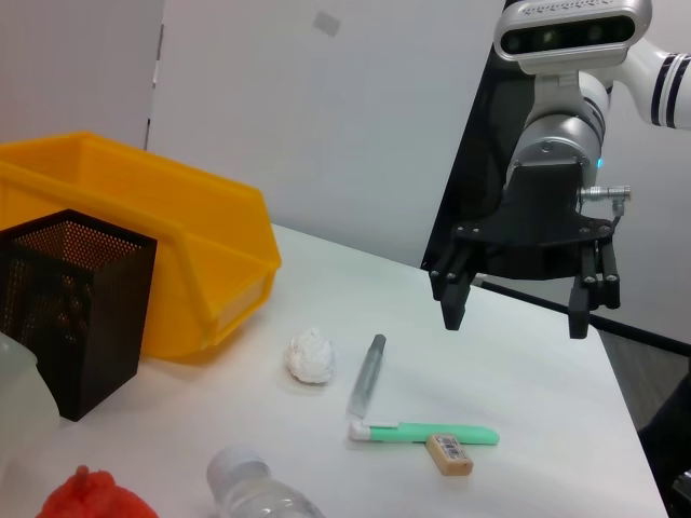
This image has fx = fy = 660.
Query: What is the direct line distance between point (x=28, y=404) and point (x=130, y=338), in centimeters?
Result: About 11 cm.
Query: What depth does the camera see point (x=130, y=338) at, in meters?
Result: I'd say 0.46 m.
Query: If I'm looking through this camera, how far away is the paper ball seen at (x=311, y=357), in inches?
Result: It's 21 in away.
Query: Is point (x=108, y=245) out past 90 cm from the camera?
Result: No.
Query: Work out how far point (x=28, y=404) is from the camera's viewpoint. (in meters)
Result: Its depth is about 0.36 m.
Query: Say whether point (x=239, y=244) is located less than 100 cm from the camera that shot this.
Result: Yes.
